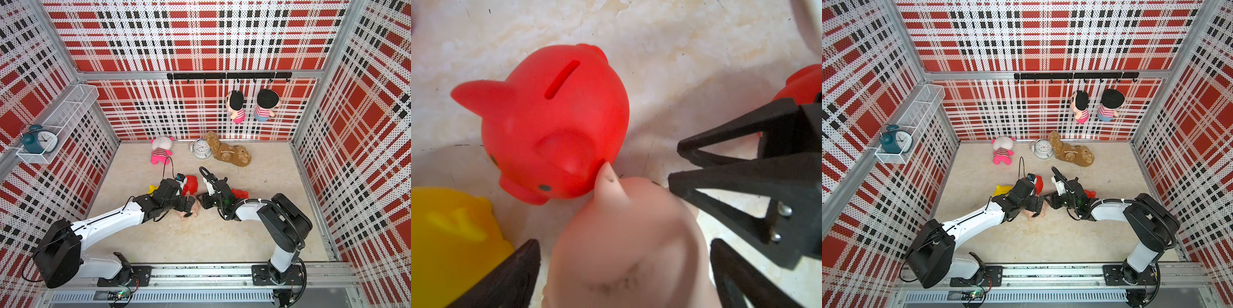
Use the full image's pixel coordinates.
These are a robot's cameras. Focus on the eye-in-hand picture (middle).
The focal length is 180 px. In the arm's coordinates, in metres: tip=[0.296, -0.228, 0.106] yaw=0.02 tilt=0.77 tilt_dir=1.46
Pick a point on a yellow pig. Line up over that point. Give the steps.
Yellow pig: at (430, 238)
Going straight down, the gripper lands at: (612, 226)
Offset right in the image: about -0.106 m
Offset up in the image: about 0.005 m (measured parallel to the ground, though from here the point appears below the landing spot)
Image right, in the arm's axes = (cos(yaw), sin(yaw)) = (cos(0.02), sin(0.02)) = (1.000, 0.020)
Image up, in the arm's axes = (-sin(yaw), cos(yaw)) = (-0.020, 1.000)
Move = offset right * image right + offset up * image up = -0.106 * (1.000, 0.020) + 0.005 * (-0.020, 1.000) = (-0.106, 0.003) m
Goal = tip + move = (0.296, -0.228) + (-0.106, 0.003) = (0.190, -0.225) m
Length of the move = sqrt((-0.106)^2 + 0.003^2) = 0.106 m
Already lined up (within 0.02 m)? 0.106 >= 0.02, so no
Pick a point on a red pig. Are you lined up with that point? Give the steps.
Red pig: at (560, 122)
Going straight down, the gripper lands at: (612, 226)
Offset right in the image: about -0.038 m
Offset up in the image: about 0.064 m
Image right, in the arm's axes = (cos(yaw), sin(yaw)) = (cos(0.02), sin(0.02)) = (1.000, 0.020)
Image up, in the arm's axes = (-sin(yaw), cos(yaw)) = (-0.020, 1.000)
Move = offset right * image right + offset up * image up = -0.038 * (1.000, 0.020) + 0.064 * (-0.020, 1.000) = (-0.039, 0.063) m
Goal = tip + move = (0.296, -0.228) + (-0.039, 0.063) = (0.257, -0.165) m
Length of the move = sqrt((-0.039)^2 + 0.063^2) = 0.074 m
Lined up (within 0.02 m)? 0.074 >= 0.02, so no
